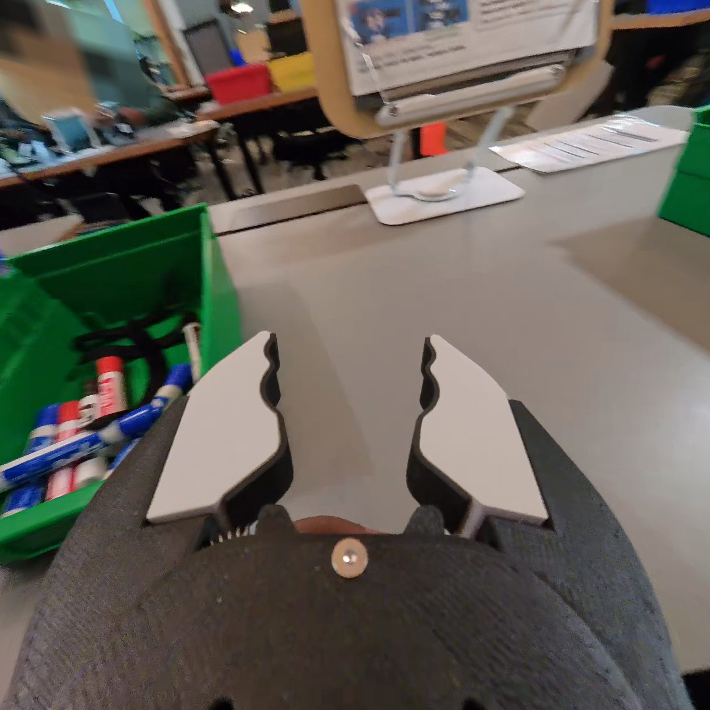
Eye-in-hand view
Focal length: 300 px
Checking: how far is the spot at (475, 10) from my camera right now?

31.7 centimetres.

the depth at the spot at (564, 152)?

54.4 centimetres.

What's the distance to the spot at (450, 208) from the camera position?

45.6 centimetres.

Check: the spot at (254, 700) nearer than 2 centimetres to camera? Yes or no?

No.

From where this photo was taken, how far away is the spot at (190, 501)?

6.2 centimetres.

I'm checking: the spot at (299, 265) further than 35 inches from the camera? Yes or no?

No.

